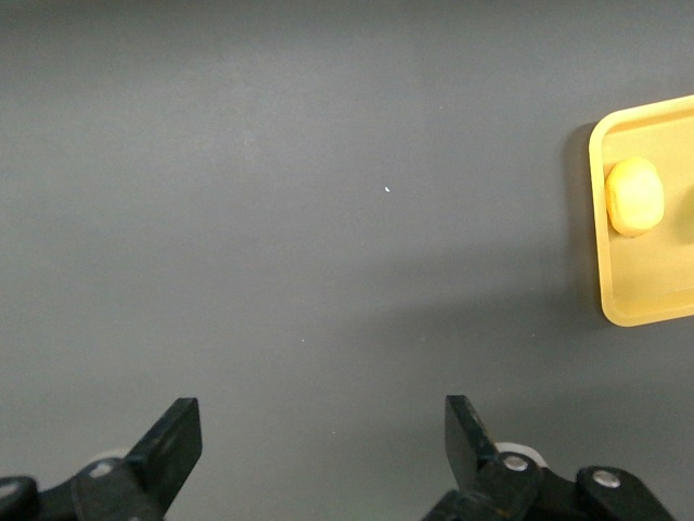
Q: how long is the potato at (634, 195) actually, not in the image
Answer in cm. Return JSON.
A: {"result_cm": 9.0}
Q: what is distance of the potato at (634, 195) to the camera
Answer in cm. Return JSON.
A: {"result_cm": 47.2}
